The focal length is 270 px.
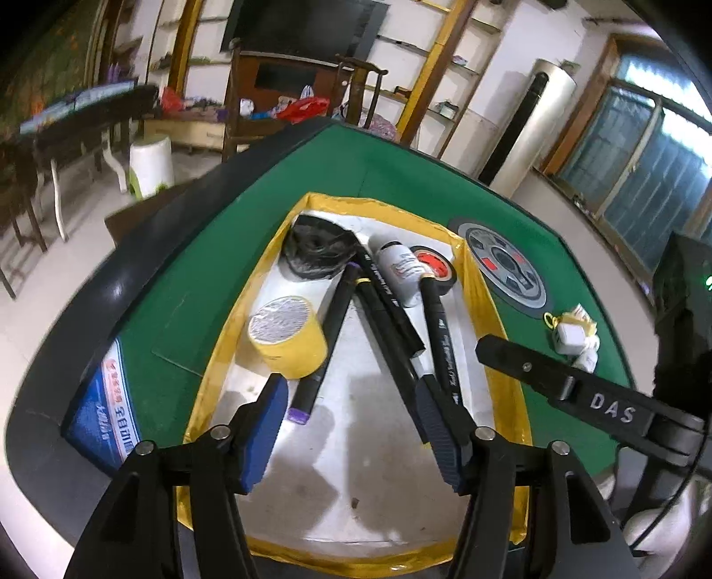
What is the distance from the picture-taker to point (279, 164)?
34.6cm

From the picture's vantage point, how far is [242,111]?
1623 millimetres

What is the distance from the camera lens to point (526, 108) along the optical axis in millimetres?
1202

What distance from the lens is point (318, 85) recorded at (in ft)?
5.207

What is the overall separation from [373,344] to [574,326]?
0.305m

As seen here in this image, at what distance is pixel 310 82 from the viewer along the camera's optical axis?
157.3 centimetres

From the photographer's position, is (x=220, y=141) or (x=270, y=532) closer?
(x=270, y=532)

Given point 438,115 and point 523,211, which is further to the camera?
point 438,115

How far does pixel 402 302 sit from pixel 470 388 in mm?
90

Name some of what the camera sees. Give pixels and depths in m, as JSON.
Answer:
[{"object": "white bottle", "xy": [401, 270], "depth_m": 0.226}, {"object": "yellow tape roll", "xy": [287, 336], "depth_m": 0.134}, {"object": "tray", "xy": [209, 383], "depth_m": 0.116}]

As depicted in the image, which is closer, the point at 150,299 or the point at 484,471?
the point at 484,471

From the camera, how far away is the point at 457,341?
0.740 ft

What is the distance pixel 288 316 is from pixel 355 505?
113 millimetres

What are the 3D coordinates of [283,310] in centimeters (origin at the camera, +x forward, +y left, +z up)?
(14.8, 3.7, -0.2)

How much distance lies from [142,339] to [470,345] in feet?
0.836

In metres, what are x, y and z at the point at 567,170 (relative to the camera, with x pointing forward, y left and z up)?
(1.381, -1.630, 1.031)

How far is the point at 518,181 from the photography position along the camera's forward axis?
1.618 m

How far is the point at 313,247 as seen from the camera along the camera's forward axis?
207 mm
